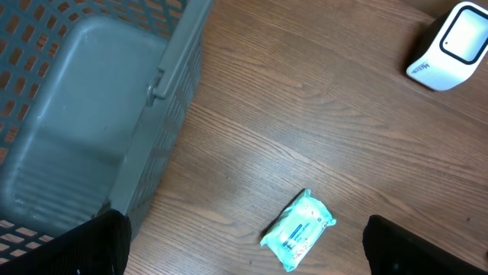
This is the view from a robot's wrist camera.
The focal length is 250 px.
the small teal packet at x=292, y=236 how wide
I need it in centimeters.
Best guess: 7.2 centimeters.
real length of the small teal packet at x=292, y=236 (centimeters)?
Estimated 11.7 centimeters.
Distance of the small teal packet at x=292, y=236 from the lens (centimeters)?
It's roughly 41.9 centimeters from the lens.
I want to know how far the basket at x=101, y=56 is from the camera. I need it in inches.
17.4 inches, roughly.
